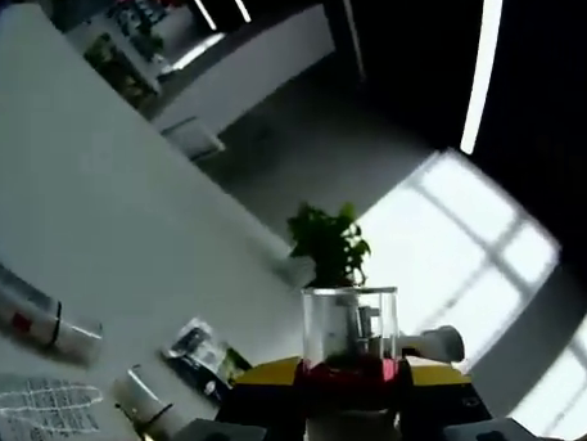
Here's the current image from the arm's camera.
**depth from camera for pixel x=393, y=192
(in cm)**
Pixel x=393, y=192 sits about 244.3 cm away.

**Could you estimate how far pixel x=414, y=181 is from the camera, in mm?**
That's 2426 mm.

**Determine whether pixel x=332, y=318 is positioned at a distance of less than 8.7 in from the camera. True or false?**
True

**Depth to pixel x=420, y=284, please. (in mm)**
About 2074 mm.

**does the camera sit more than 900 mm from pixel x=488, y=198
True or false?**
True

